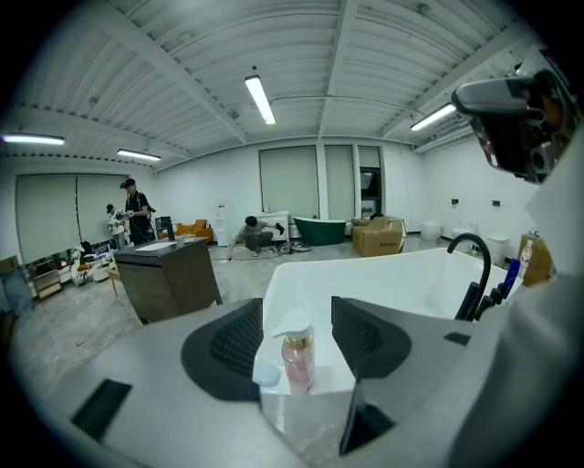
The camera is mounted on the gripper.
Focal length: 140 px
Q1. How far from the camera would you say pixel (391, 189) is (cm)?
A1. Close to 317.8 centimetres.

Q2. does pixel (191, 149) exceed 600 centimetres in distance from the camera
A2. Nope

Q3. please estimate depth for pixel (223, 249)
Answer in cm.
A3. It's 320.0 centimetres away.

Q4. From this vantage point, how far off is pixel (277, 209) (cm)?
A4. The camera is 362.4 centimetres from pixel (277, 209).

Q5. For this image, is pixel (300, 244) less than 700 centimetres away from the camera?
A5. Yep

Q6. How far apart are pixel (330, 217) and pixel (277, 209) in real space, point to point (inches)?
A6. Roughly 57.1 inches in a straight line.

